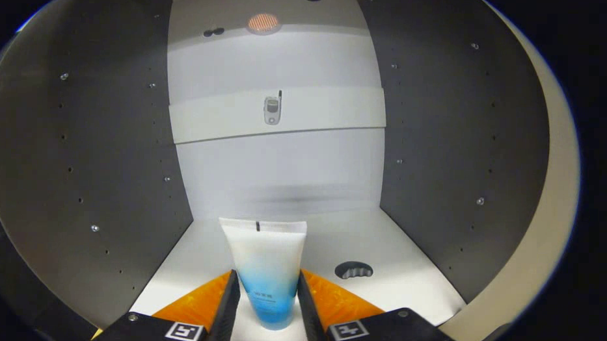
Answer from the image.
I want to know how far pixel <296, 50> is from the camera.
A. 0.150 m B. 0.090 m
A
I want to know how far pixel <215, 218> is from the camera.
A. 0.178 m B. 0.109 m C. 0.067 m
A
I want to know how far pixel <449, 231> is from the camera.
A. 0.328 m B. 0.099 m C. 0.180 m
B
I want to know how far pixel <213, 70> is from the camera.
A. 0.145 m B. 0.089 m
A
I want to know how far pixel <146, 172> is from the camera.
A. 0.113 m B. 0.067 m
A
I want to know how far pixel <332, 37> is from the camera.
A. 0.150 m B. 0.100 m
A
